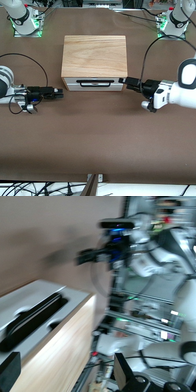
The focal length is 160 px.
Q: Figure out whether the handle seen at (x=31, y=323) lies left or right of the hand.
A: Left
